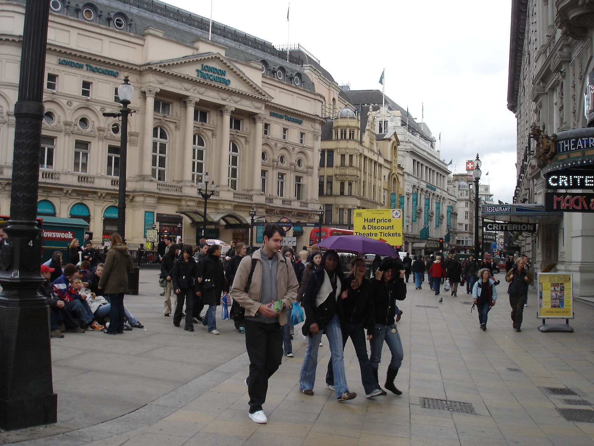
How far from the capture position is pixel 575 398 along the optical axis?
8.20 metres

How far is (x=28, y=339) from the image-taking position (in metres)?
5.47

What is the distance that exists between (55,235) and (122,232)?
1671 centimetres

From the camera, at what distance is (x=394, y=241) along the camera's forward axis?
69.2 ft

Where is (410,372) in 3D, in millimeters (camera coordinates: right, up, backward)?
(1829, -2418, -9453)

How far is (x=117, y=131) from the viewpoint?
46.7m

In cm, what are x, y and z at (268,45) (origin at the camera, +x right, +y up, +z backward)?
(-316, 1974, -6506)

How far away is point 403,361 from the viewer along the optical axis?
10.4m

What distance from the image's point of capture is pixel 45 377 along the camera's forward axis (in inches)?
218

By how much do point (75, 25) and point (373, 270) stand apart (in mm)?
39191

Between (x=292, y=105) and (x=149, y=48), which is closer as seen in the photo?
(x=149, y=48)

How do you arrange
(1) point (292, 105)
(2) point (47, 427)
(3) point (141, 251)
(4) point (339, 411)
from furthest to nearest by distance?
(1) point (292, 105) > (3) point (141, 251) > (4) point (339, 411) > (2) point (47, 427)

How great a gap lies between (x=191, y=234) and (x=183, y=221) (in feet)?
4.61

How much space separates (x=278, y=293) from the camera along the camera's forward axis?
253 inches

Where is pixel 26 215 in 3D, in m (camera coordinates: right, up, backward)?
(-2.60, 0.07, -5.63)

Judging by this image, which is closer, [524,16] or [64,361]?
[64,361]

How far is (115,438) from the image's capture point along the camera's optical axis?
5.48 meters

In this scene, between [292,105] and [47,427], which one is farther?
[292,105]

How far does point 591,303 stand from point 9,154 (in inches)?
1447

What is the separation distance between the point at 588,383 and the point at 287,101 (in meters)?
54.0

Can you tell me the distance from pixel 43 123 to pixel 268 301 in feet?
130

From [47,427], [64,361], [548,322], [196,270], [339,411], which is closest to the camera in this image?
[47,427]

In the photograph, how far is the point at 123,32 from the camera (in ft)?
151
